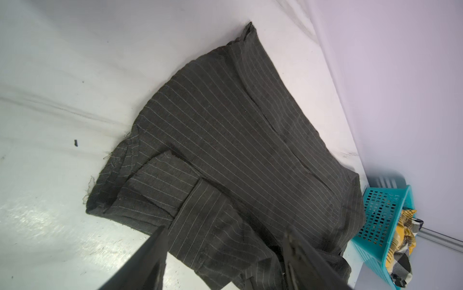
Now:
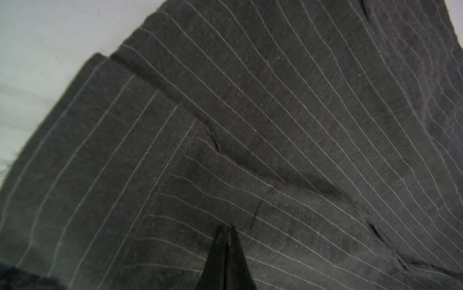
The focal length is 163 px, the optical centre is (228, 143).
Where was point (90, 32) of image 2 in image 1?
[145, 95]
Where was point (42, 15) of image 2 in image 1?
[127, 89]
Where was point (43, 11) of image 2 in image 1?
[128, 87]
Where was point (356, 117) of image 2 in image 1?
[256, 127]
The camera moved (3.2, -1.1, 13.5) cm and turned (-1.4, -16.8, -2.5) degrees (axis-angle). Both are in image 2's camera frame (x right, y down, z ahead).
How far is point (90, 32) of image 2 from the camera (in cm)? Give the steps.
Same point in image 1: (145, 95)
Lens distortion: small, but non-square pixels can throw off triangulation
Estimated depth: about 8.0 cm
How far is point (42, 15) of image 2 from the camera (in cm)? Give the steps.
Same point in image 1: (127, 89)
Lens distortion: small, but non-square pixels can throw off triangulation
Estimated depth: about 7.5 cm
